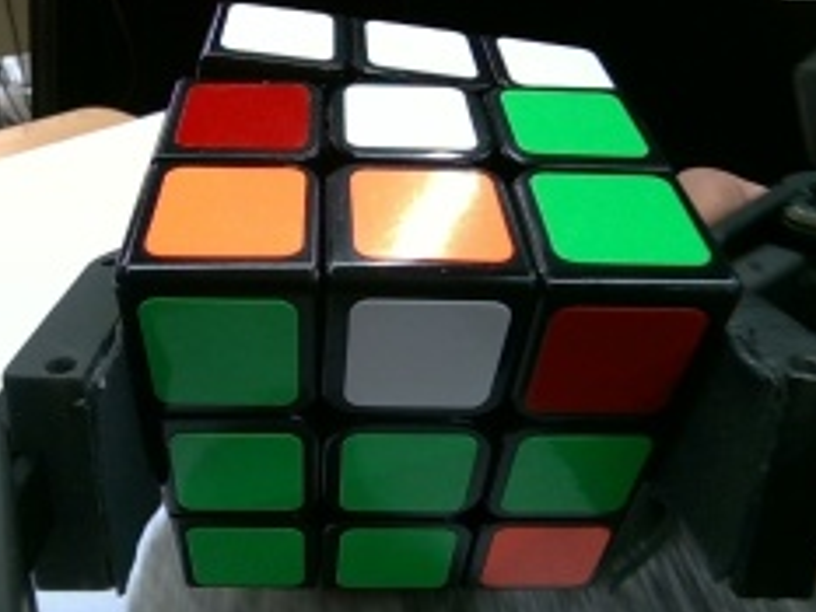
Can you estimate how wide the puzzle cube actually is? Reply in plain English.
The puzzle cube has a width of 0.063 meters.
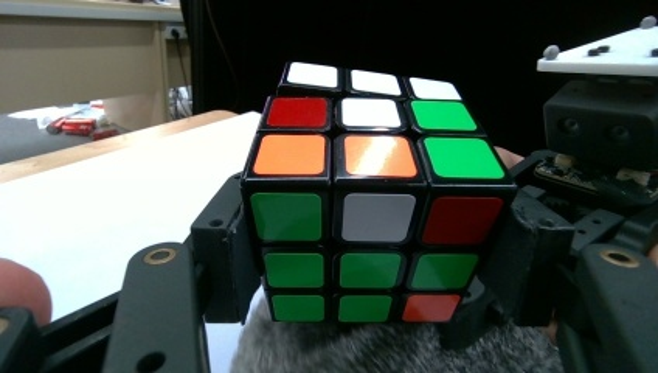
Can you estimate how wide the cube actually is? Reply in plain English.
The cube has a width of 0.062 meters.
